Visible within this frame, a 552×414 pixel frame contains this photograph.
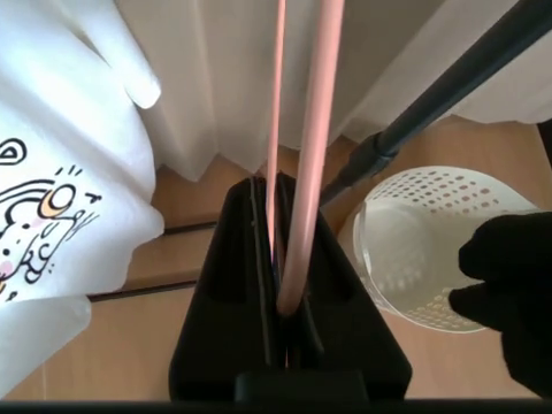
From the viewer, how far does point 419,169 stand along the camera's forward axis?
2.960ft

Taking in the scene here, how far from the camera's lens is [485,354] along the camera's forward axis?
1.141 metres

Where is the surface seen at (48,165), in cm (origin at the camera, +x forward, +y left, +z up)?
(36.3, 23.2, 4.3)

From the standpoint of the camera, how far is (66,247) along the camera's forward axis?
0.506 m

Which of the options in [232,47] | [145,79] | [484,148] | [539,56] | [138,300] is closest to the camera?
[145,79]

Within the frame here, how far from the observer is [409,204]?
115.1cm

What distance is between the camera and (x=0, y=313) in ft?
1.350

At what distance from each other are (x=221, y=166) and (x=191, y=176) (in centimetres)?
14.7

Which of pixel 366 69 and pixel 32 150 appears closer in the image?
pixel 32 150

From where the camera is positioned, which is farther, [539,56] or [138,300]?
[138,300]

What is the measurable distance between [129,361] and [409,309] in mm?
793

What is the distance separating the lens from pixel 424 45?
0.686 meters

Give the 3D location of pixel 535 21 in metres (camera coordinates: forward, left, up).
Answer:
(0.170, -0.110, 0.079)

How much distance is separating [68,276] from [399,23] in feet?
2.080

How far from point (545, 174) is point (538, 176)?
0.086ft

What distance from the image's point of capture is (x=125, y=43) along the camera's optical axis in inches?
14.69

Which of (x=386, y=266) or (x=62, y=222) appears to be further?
(x=386, y=266)

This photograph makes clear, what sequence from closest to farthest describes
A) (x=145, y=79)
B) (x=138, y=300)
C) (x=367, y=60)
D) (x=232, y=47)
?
(x=145, y=79)
(x=232, y=47)
(x=367, y=60)
(x=138, y=300)

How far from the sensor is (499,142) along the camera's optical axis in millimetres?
1326

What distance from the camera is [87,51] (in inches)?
13.52

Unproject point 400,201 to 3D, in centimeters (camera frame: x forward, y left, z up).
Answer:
(115.0, -36.5, 1.6)

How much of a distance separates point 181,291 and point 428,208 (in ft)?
2.488

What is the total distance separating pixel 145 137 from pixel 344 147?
791 millimetres
